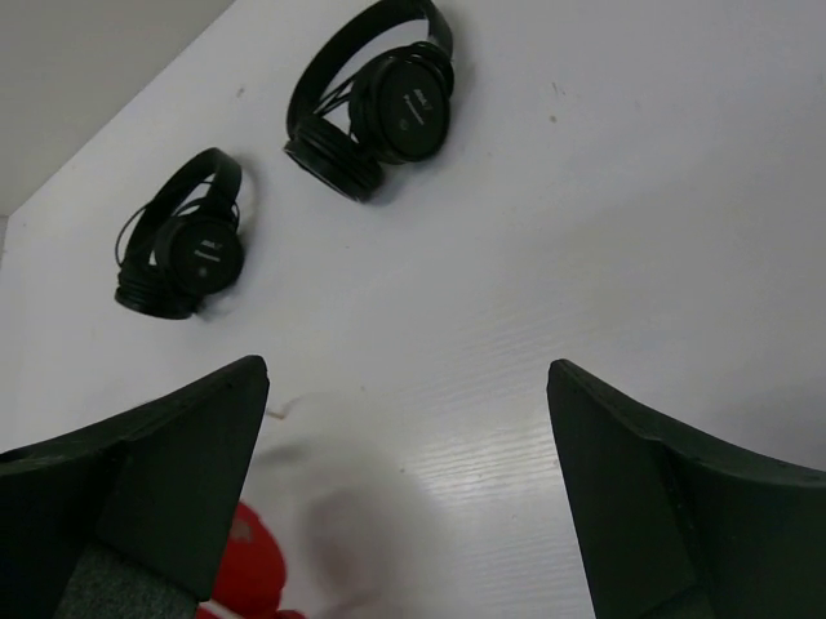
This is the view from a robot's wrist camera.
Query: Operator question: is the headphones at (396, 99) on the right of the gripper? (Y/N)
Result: N.
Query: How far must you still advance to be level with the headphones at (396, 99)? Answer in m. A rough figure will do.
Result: 0.23 metres or so.
